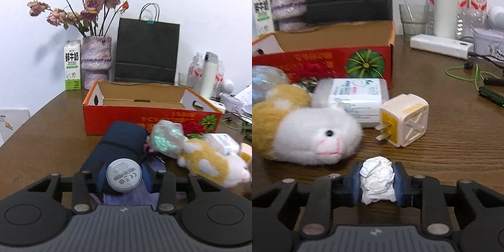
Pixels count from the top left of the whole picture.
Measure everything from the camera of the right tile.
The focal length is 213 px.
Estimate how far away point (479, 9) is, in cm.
52.2
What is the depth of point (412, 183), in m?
0.100
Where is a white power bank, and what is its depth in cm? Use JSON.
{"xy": [442, 46], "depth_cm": 45.2}
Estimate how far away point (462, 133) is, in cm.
23.0
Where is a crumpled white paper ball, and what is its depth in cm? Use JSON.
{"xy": [377, 180], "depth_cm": 12.1}
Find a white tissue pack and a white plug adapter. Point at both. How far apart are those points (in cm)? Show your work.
White tissue pack: pixel (356, 96), depth ≈ 22.2 cm
White plug adapter: pixel (405, 121), depth ≈ 19.5 cm
Difference in the image plane ≈ 5.4 cm
Depth difference = 22.2 - 19.5 = 2.7 cm
Distance = sqrt(difference in the image plane^2 + depth difference^2) = sqrt(5.4^2 + 2.7^2) = 6.0 cm
